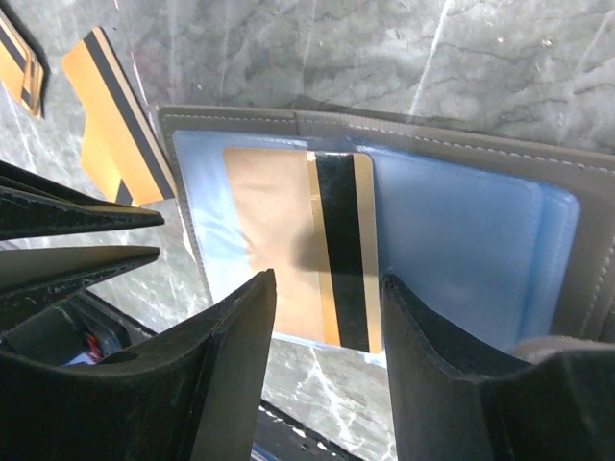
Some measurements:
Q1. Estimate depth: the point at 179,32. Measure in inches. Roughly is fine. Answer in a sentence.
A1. From the lens, the point at 179,32 is about 7in away.

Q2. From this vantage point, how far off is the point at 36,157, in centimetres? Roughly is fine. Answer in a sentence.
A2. Measured from the camera, the point at 36,157 is 33cm away.

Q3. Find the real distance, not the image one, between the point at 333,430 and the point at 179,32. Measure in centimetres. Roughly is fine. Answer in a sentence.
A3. The distance from the point at 333,430 to the point at 179,32 is 22cm.

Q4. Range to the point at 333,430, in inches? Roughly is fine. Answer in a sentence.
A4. Relative to the camera, the point at 333,430 sits at a depth of 10in.

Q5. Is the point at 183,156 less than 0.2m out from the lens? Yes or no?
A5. Yes

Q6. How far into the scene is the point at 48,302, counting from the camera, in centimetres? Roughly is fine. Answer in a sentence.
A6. The camera is separated from the point at 48,302 by 16cm.

